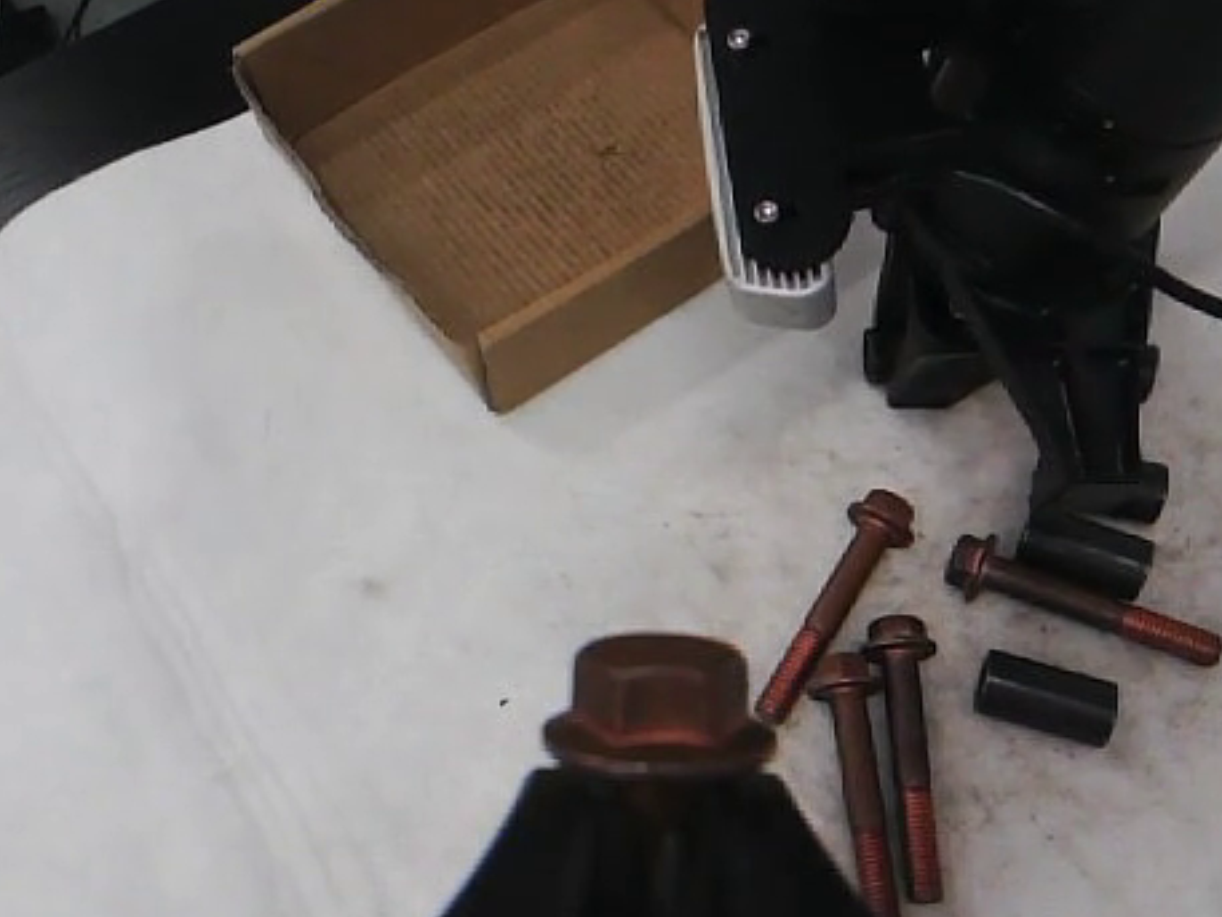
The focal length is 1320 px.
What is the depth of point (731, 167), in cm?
28.0
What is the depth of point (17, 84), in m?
0.496
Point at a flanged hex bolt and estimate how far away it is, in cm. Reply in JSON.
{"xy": [659, 707], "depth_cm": 11.3}
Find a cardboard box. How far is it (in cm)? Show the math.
Location: (496, 153)
Edge pixels: (353, 242), (688, 32)
Size in pixels = √((688 − 353)² + (242 − 32)²) = 395 px
True size ≈ 14.8 cm
Depth = focal length × true size ÷ size in pixels = 1320 × 14.8 ÷ 395 = 49.5 cm
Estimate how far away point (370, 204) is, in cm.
45.5
